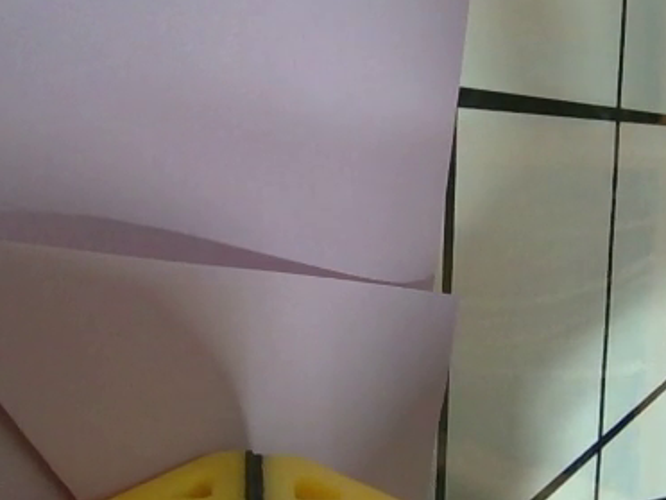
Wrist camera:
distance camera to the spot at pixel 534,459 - 18.8 cm
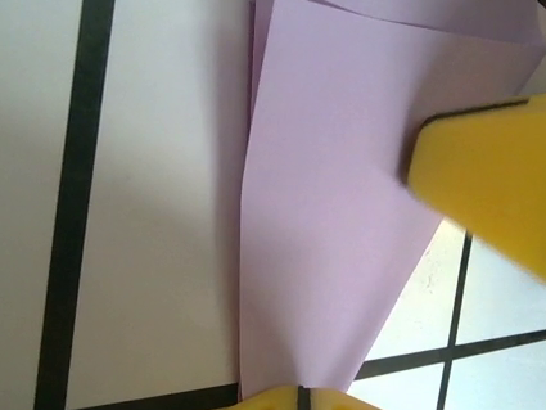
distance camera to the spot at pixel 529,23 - 13.8 cm
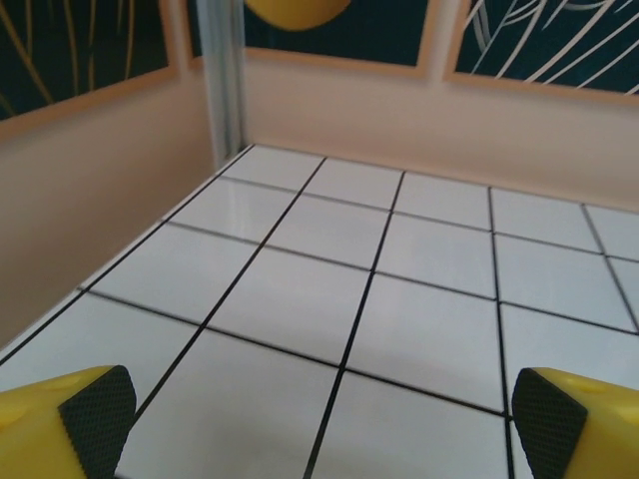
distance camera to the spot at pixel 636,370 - 25.8 cm
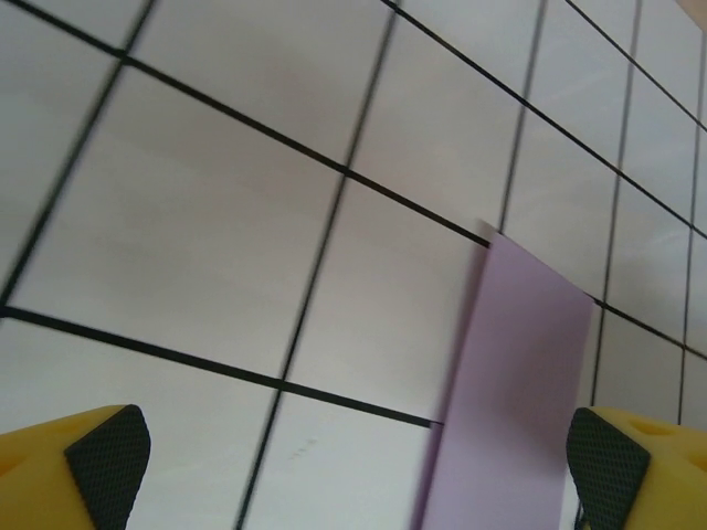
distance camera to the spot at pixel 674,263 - 33.2 cm
